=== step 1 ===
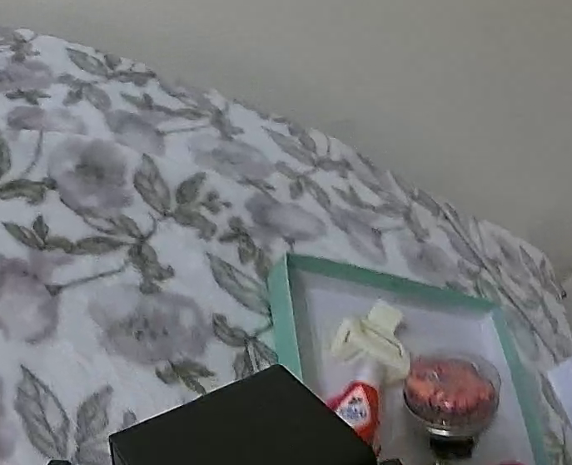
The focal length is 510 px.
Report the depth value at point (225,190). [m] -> 0.422 m
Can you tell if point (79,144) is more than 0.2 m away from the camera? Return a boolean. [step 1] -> true
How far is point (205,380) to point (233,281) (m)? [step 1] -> 0.086 m
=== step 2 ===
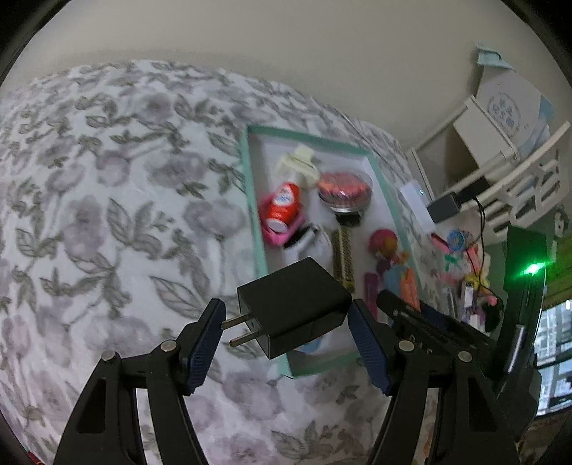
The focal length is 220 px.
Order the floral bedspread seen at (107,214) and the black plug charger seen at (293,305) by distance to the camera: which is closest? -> the black plug charger
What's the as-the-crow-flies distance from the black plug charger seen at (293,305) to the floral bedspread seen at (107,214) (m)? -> 0.215 m
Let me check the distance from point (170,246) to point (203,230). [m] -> 0.039 m
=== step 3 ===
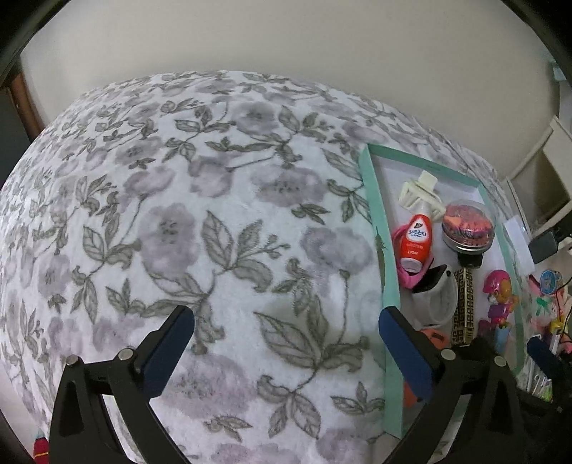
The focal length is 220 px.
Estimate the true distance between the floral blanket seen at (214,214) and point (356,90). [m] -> 0.395 m
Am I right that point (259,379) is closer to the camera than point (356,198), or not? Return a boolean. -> true
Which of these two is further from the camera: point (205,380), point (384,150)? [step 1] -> point (384,150)
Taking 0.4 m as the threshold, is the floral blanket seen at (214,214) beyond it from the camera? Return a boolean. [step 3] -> false
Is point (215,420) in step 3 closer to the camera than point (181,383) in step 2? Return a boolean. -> false
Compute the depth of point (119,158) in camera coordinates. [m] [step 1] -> 0.388 m
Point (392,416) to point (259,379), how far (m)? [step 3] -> 0.112 m
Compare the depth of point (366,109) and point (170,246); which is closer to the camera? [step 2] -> point (170,246)
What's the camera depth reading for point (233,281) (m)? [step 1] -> 0.366 m
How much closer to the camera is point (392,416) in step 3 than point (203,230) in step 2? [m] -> 0.099 m
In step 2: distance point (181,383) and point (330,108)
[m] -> 0.529 m
